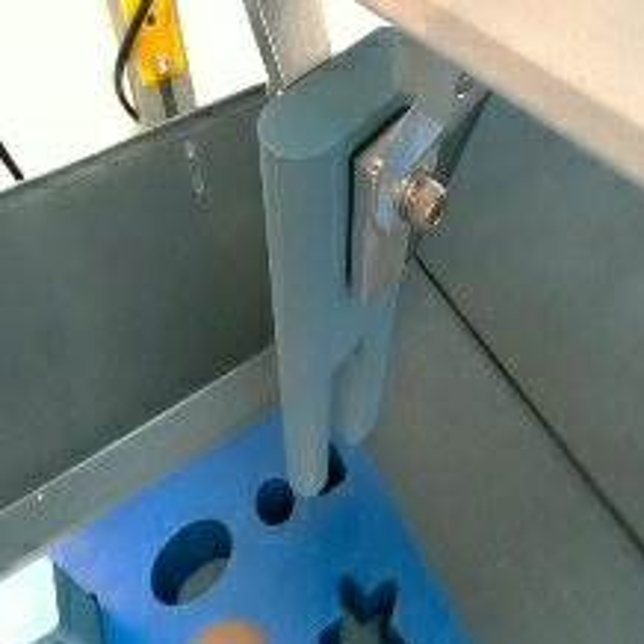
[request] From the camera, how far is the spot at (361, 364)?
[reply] approximately 19.2 cm
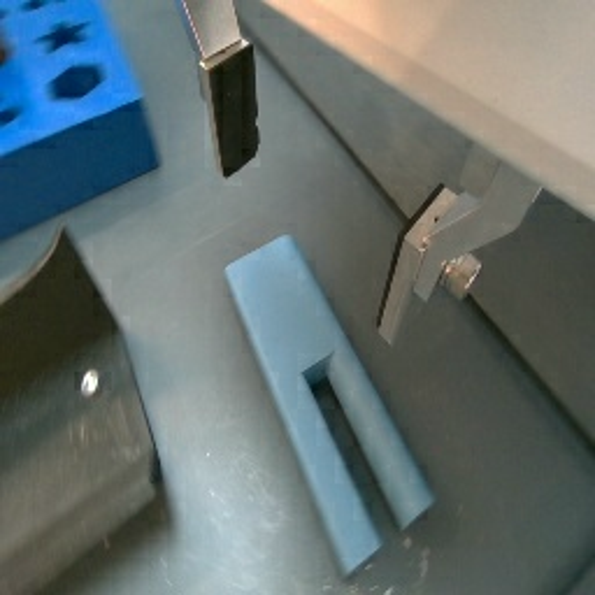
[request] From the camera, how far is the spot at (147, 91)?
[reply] approximately 37.3 cm
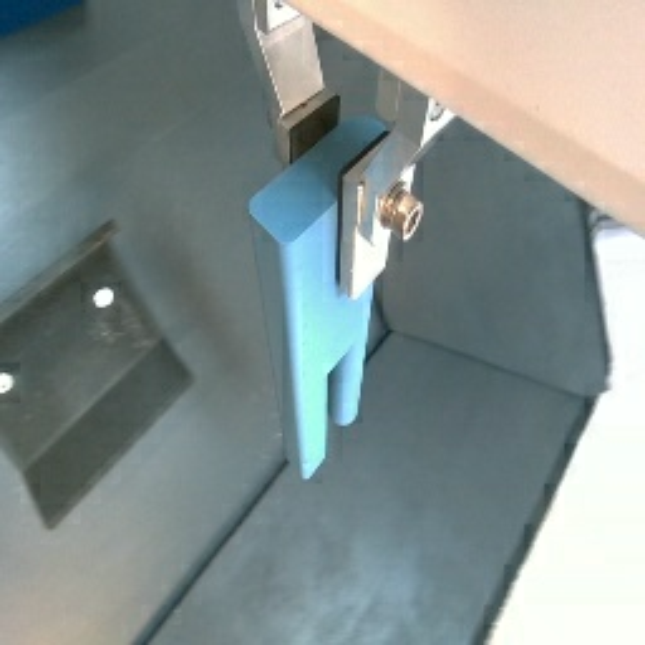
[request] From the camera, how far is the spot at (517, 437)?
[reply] approximately 41.8 cm
